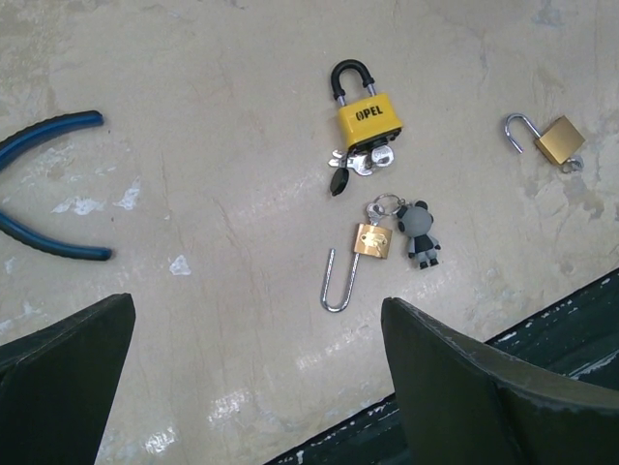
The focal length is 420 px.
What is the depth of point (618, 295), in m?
0.388
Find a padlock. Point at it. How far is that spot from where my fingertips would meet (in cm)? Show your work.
Where the fingertips would meet: pixel (255, 304), depth ~ 14.8 cm
Padlock: pixel (369, 121), depth ~ 34.0 cm
Forward = object depth - fingertip depth = 34.0 - 14.8 = 19.2 cm
Right of the fingertips ~ 8.3 cm
Down from the fingertips ~ -11.8 cm
Distance = sqrt(forward**2 + right**2 + down**2) = sqrt(19.2**2 + 8.3**2 + (-11.8)**2) = 24.0 cm
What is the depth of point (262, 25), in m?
0.361
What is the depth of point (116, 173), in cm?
34.1
